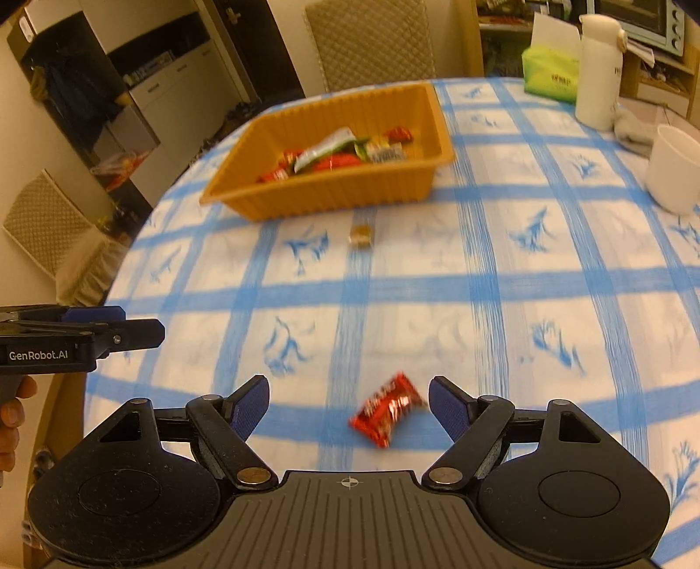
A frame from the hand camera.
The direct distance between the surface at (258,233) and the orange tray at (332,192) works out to 4.2 inches.
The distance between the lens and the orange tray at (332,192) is 12.8 inches.
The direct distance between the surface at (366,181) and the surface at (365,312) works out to 5.1 inches.
